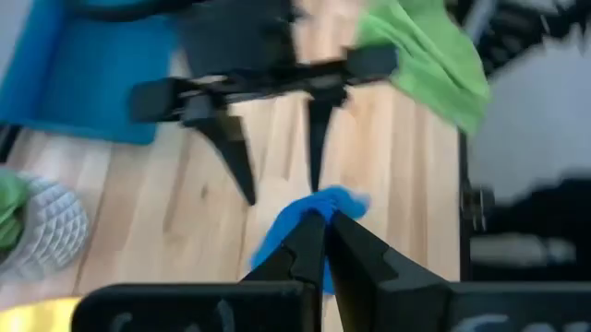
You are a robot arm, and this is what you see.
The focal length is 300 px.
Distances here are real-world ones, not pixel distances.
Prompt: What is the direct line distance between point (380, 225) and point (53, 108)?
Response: 552 millimeters.

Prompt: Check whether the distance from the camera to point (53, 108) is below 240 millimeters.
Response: No.

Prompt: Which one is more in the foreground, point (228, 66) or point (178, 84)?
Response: Point (228, 66).

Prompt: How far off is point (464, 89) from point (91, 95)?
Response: 667 millimeters.

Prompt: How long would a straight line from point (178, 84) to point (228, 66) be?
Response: 66 millimeters.

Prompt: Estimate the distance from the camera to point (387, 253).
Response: 70 millimeters.

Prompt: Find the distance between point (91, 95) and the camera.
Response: 468 millimeters.

